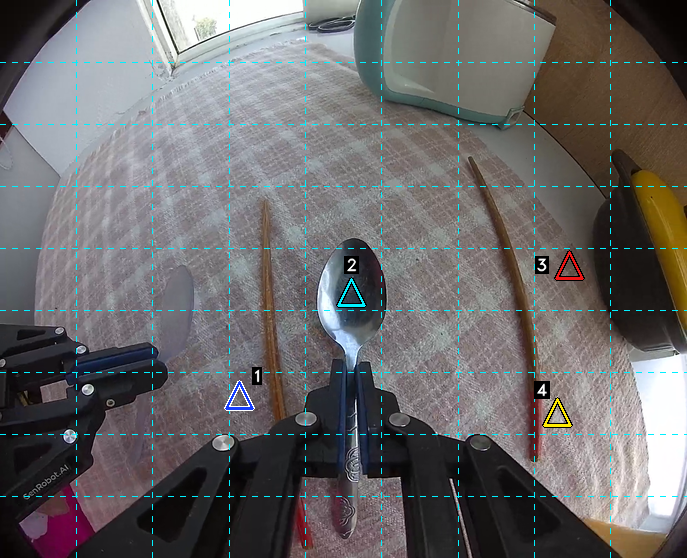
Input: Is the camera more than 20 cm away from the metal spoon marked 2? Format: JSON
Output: {"result": false}
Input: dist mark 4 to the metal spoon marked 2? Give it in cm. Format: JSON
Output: {"result_cm": 15.9}
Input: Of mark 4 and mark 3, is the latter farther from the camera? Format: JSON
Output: {"result": true}
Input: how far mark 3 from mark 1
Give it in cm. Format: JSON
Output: {"result_cm": 24.8}
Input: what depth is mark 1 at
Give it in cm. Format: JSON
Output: {"result_cm": 13.3}
